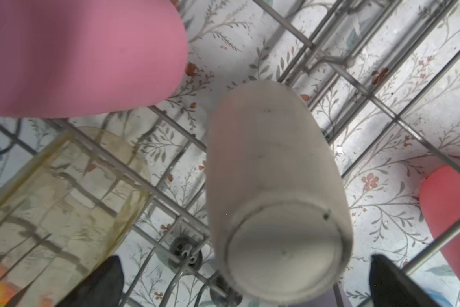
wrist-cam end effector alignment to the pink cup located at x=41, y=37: left: 0.071 m / up: 0.070 m
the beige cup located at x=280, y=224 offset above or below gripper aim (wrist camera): up: 0.015 m
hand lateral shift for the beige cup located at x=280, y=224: right: 0.013 m
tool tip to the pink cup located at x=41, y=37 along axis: 0.035 m
